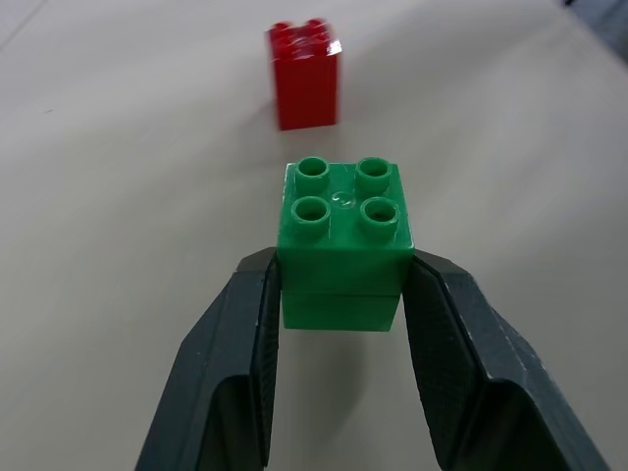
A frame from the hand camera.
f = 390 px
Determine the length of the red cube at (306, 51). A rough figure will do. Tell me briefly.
I'd put the red cube at (306, 51) at 5 cm.

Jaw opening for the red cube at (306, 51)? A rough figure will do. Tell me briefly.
Maybe 3 cm.

